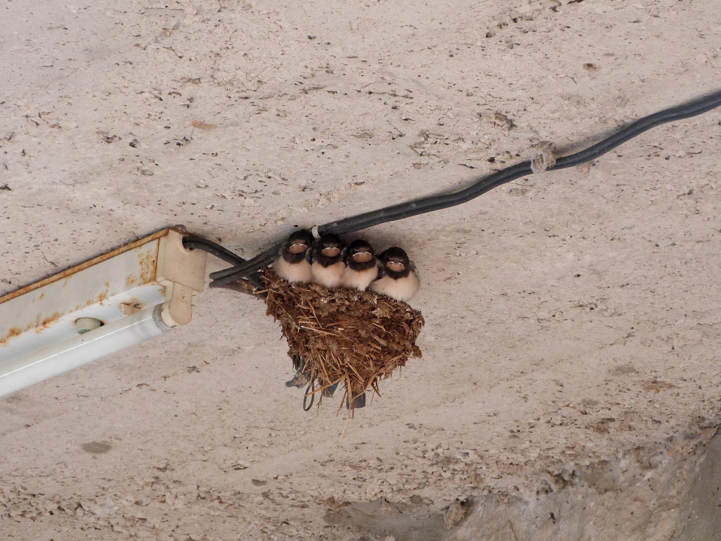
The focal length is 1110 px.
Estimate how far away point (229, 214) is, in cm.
96.1
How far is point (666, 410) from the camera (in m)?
1.15
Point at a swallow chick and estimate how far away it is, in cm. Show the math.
Location: (396, 275)
Endpoints: (389, 248), (404, 301)
Apparent size = √((404 − 389)² + (301 − 248)²) = 55 px
Actual size ≈ 5.0 cm
Distance from the camera = focal length × actual size ÷ apparent size = 1110 × 5.0 ÷ 55 = 100.9 cm
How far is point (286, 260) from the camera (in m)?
0.99
